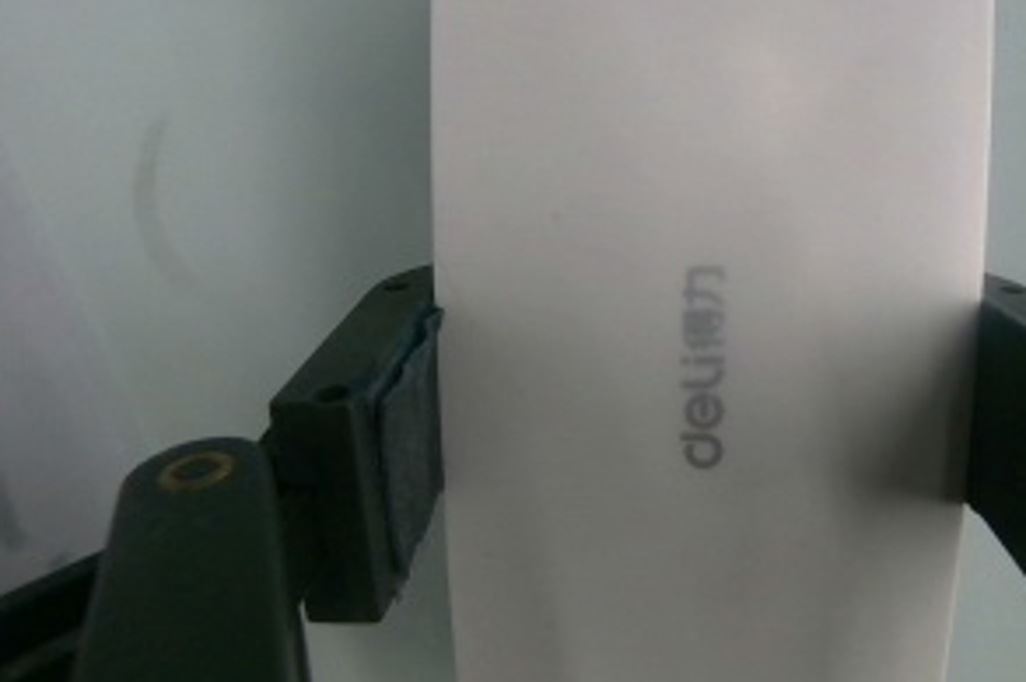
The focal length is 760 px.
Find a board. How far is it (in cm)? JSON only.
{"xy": [712, 36], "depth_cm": 8.5}
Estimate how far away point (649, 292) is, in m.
0.09
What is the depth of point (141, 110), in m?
0.12
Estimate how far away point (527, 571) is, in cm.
9.2
